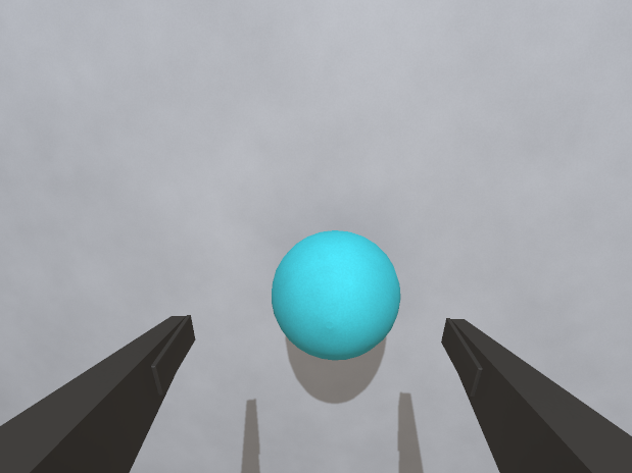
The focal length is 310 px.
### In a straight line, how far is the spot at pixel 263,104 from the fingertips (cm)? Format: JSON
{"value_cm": 13}

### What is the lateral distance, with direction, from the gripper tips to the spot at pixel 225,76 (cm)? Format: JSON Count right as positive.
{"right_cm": -5}

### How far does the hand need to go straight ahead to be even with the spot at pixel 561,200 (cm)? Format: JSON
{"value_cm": 7}

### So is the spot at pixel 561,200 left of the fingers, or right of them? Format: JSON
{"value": "right"}

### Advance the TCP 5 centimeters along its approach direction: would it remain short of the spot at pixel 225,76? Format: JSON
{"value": true}

